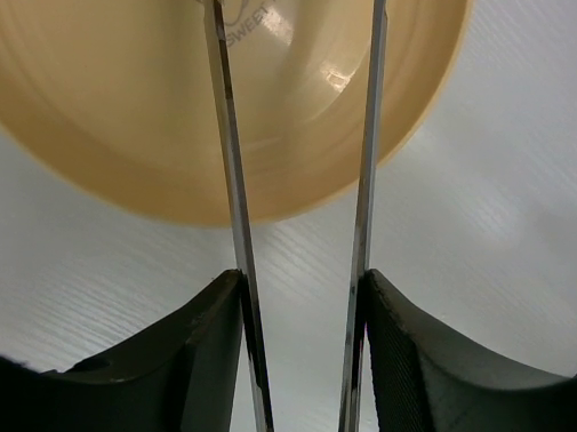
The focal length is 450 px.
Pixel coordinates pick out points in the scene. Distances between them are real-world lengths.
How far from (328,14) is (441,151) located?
0.086 m

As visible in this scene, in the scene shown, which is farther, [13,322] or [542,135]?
[542,135]

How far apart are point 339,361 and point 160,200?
13.2cm

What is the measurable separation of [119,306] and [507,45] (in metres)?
0.225

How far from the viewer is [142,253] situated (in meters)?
0.207

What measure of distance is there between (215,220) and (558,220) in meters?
0.192

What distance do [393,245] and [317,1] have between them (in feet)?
0.398

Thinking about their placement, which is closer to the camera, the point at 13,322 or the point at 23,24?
the point at 23,24

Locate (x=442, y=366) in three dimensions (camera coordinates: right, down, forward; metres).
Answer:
(0.025, 0.024, 0.071)

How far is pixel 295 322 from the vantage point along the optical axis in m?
0.232

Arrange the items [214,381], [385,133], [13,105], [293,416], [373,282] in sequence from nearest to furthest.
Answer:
[214,381] → [373,282] → [13,105] → [385,133] → [293,416]

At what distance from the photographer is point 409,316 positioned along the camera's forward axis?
0.333ft

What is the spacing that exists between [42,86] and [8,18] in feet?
0.082

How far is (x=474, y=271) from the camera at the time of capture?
245 millimetres

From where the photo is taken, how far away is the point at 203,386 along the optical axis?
9.4cm

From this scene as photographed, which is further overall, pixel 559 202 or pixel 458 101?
pixel 559 202

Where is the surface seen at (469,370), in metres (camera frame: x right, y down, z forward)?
(0.028, 0.024, 0.068)

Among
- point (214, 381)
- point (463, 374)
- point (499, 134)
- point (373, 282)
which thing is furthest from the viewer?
point (499, 134)

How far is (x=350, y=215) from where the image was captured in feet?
0.727

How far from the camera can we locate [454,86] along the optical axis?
0.214m

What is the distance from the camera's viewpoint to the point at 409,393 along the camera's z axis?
0.083 m

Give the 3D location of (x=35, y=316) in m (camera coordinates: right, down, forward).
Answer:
(-0.116, 0.046, 0.205)

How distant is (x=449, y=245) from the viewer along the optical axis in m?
0.238
